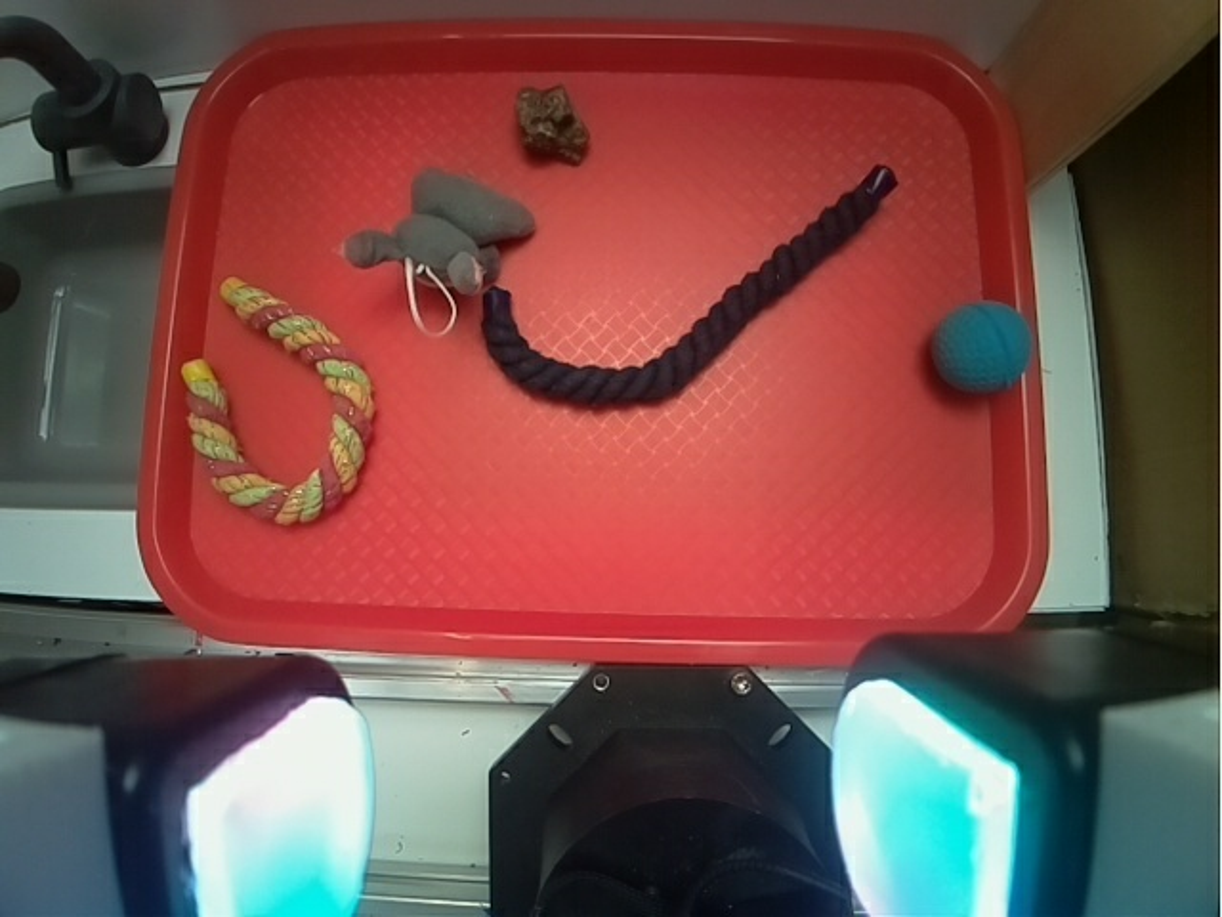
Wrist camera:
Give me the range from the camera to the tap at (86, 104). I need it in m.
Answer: 0.273 m
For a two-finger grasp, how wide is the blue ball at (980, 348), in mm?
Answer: 40 mm
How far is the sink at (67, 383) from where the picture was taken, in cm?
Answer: 29.7 cm
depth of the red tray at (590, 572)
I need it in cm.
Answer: 28.1 cm
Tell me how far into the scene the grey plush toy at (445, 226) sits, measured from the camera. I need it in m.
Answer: 0.264 m
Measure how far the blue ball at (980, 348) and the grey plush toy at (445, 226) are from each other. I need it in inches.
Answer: 9.0 in
